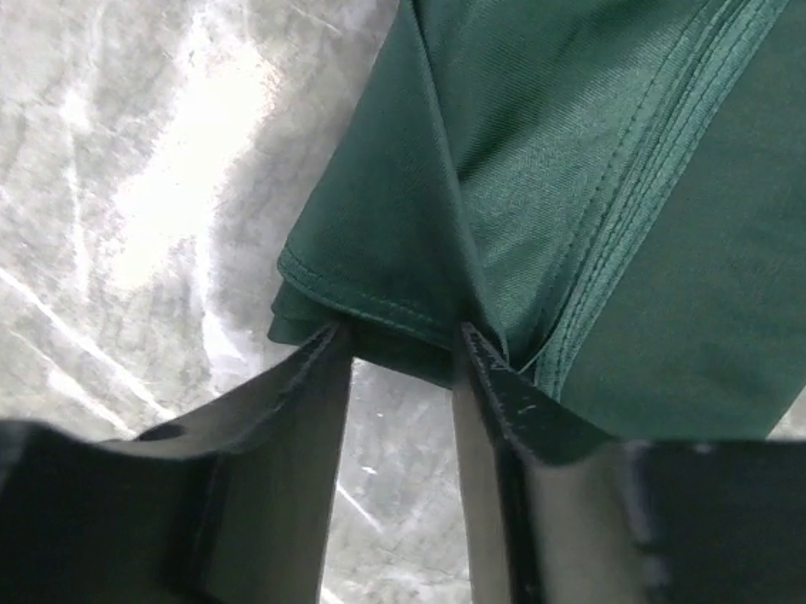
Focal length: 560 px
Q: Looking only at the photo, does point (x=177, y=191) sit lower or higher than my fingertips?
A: Higher.
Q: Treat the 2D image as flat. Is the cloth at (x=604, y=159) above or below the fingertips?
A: Above.
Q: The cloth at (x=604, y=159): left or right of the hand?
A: Right.
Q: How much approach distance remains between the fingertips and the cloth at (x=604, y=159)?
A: 30 millimetres.
